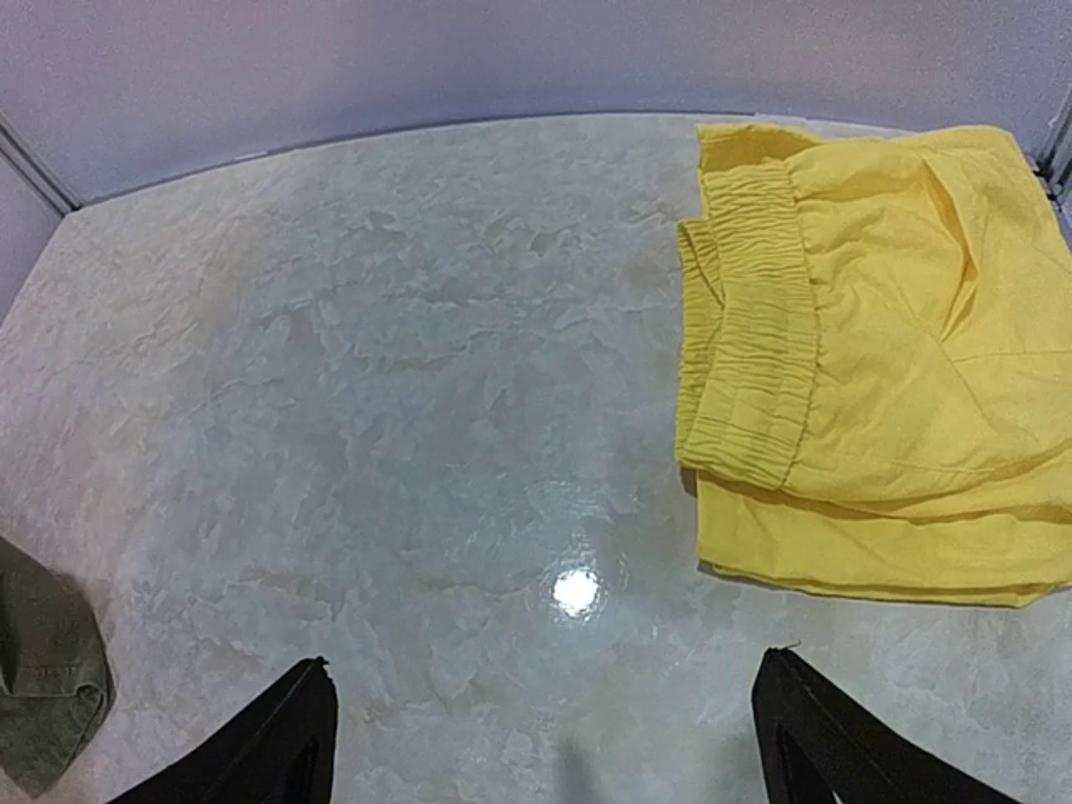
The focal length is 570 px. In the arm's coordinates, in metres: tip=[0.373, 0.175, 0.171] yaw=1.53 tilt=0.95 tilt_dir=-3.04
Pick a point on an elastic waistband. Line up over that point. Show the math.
Elastic waistband: pixel (749, 347)
Spot straight below the gripper: (614, 689)
Offset right in the picture ≈ 0.074 m
Offset up in the picture ≈ 0.138 m
Picture right, in the arm's axes = (cos(yaw), sin(yaw)) = (cos(1.53), sin(1.53)) = (0.041, 0.999)
Picture up, in the arm's axes = (-sin(yaw), cos(yaw)) = (-0.999, 0.041)
Move = offset right × picture right + offset up × picture up = 0.074 × (0.041, 0.999) + 0.138 × (-0.999, 0.041) = (-0.135, 0.080) m
New position = tip + move = (0.373, 0.175) + (-0.135, 0.080) = (0.238, 0.255) m
Length of the move = √((-0.135)² + 0.080²) = 0.157 m
Already lined up (within 0.02 m)? 0.157 ≥ 0.02, so no
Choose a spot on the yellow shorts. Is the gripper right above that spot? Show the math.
Yellow shorts: pixel (876, 394)
Spot straight below the gripper: (614, 689)
Offset right in the picture ≈ 0.131 m
Offset up in the picture ≈ 0.110 m
Picture right, in the arm's axes = (cos(yaw), sin(yaw)) = (cos(1.53), sin(1.53)) = (0.041, 0.999)
Picture up, in the arm's axes = (-sin(yaw), cos(yaw)) = (-0.999, 0.041)
Move = offset right × picture right + offset up × picture up = 0.131 × (0.041, 0.999) + 0.110 × (-0.999, 0.041) = (-0.105, 0.135) m
New position = tip + move = (0.373, 0.175) + (-0.105, 0.135) = (0.268, 0.310) m
Length of the move = √((-0.105)² + 0.135²) = 0.171 m
Lined up (within 0.02 m)? 0.171 ≥ 0.02, so no
